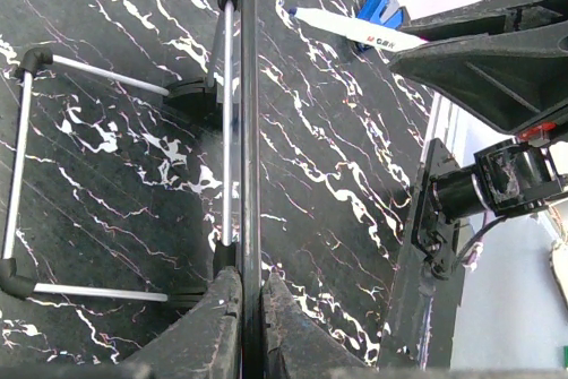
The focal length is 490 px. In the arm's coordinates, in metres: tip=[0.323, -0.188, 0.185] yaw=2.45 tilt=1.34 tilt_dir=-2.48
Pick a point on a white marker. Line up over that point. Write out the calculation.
White marker: pixel (371, 35)
Spot straight below the gripper: (40, 339)
Error right in the image ≈ 0.075 m
Error up in the image ≈ 0.137 m
Image right, in the arm's axes = (cos(yaw), sin(yaw)) = (cos(2.45), sin(2.45)) = (-0.770, 0.638)
Image up, in the arm's axes = (-sin(yaw), cos(yaw)) = (-0.638, -0.770)
Move = error right * image right + error up * image up = 0.075 * (-0.770, 0.638) + 0.137 * (-0.638, -0.770) = (-0.145, -0.058) m
New position = tip + move = (0.323, -0.188) + (-0.145, -0.058) = (0.178, -0.246) m
Distance to move = sqrt((-0.145)^2 + (-0.058)^2) = 0.156 m
Lined up to begin with (within 0.02 m)? 0.156 >= 0.02, so no
